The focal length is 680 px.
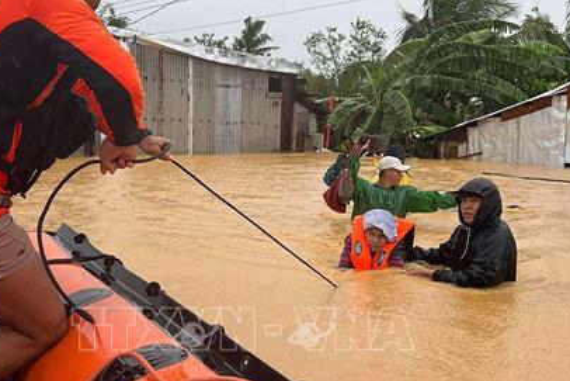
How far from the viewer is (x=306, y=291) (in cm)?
485

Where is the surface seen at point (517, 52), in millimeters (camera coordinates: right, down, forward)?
(5752, -3424, 16951)

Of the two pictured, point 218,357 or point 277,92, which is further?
point 277,92

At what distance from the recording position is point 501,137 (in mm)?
17060

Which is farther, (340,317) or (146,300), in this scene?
(340,317)

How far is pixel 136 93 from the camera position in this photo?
5.48 ft

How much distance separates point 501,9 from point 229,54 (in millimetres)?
7661

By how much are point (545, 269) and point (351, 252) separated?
1661 millimetres

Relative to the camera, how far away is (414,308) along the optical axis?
175 inches

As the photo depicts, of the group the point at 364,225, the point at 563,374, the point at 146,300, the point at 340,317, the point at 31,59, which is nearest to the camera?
the point at 31,59

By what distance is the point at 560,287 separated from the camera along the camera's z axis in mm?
5178

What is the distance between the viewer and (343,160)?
222 inches

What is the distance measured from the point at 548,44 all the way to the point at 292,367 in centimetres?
1681

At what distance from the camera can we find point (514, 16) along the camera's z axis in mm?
18834

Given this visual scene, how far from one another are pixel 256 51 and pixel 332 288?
92.9 ft

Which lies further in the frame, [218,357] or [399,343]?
[399,343]

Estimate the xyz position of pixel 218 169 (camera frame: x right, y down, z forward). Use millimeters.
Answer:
(-1432, -454, 14436)

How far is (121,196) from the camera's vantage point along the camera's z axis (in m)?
9.60

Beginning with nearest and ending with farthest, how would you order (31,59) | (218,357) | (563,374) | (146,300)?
(31,59)
(218,357)
(146,300)
(563,374)

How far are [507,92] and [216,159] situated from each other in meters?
7.50

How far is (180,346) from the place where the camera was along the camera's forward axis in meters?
2.02

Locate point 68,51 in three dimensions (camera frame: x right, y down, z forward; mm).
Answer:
(-511, -327, 1547)

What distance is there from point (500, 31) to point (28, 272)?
18046 millimetres
